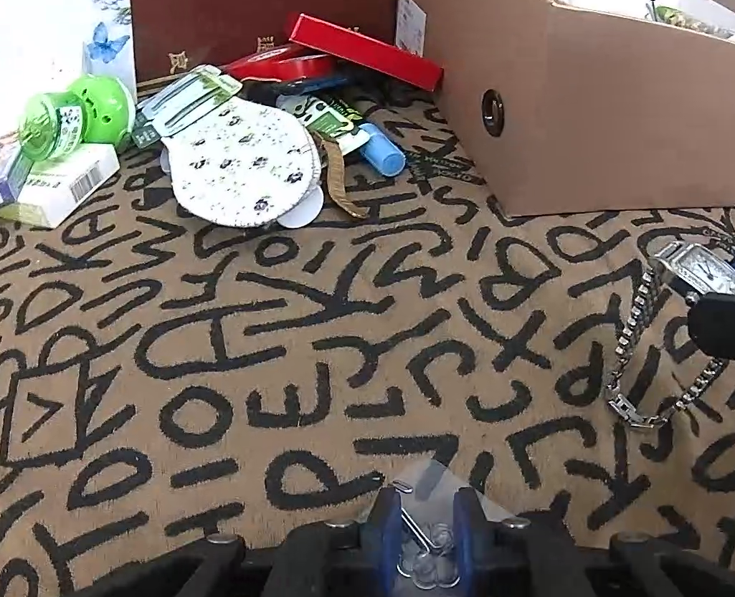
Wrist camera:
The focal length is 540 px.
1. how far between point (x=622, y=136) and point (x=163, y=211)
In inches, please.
About 9.7 inches.
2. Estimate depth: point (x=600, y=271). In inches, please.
About 9.4 inches.
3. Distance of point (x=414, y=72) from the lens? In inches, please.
About 12.6 inches.
